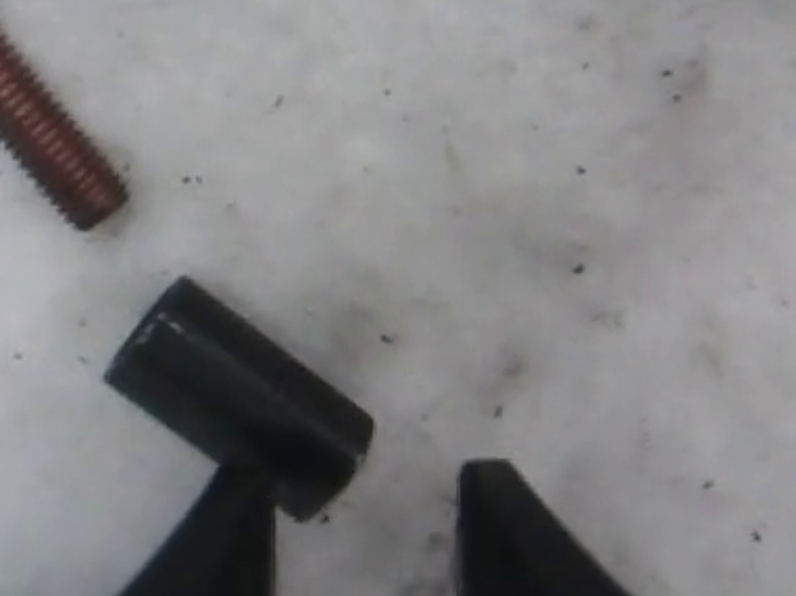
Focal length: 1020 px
* **the sleeve at pixel (238, 394) span:** 3.4 centimeters
* **object width the sleeve at pixel (238, 394):** 1.7 centimeters
* **the bench at pixel (703, 217) depth:** 14.2 centimeters
* **depth reading for the sleeve at pixel (238, 394):** 13.2 centimeters
